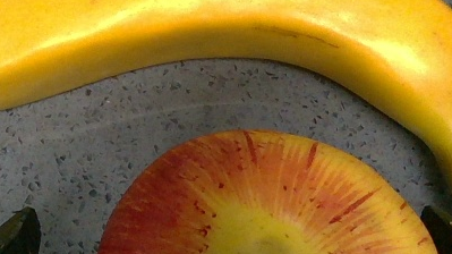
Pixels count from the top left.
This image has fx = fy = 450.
Which way and how far, horizontally and vertically, to line the fingers up with the banana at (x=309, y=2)?
A. left 2.8 cm and down 3.4 cm
B. left 2.8 cm and up 3.4 cm
C. right 2.8 cm and up 3.4 cm
D. right 2.8 cm and down 3.4 cm
Answer:
C
how far till the fingertips are even with the banana
A. 3.0 cm
B. 5.0 cm
C. 1.1 cm
D. 1.8 cm
Answer:
B
